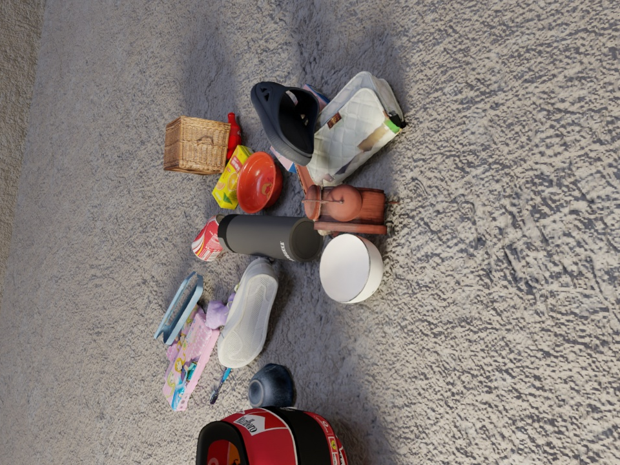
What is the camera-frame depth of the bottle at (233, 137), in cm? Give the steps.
Edges: (231, 112), (228, 160)
True size parallel to the image plane: about 11.0 cm
Apparent size = sqrt((231 - 228)^2 + (160 - 112)^2) = 48 px
Focal length: about 590 px
Depth = focal length * true size / apparent size = 590 * 11.0 / 48 = 135.2 cm
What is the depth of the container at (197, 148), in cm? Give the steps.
Edges: (164, 146), (227, 146)
True size parallel to the image plane: about 14.6 cm
Apparent size = 227 - 164 = 63 px
Depth = focal length * true size / apparent size = 590 * 14.6 / 63 = 136.7 cm
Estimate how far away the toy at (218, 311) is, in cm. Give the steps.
Edges: (232, 292), (220, 327)
True size parallel to the image plane: about 7.9 cm
Apparent size = sqrt((232 - 220)^2 + (327 - 292)^2) = 37 px
Depth = focal length * true size / apparent size = 590 * 7.9 / 37 = 126.0 cm
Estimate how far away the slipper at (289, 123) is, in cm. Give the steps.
Edges: (294, 86), (294, 163)
True size parallel to the image plane: about 13.6 cm
Apparent size = 163 - 86 = 77 px
Depth = focal length * true size / apparent size = 590 * 13.6 / 77 = 104.2 cm
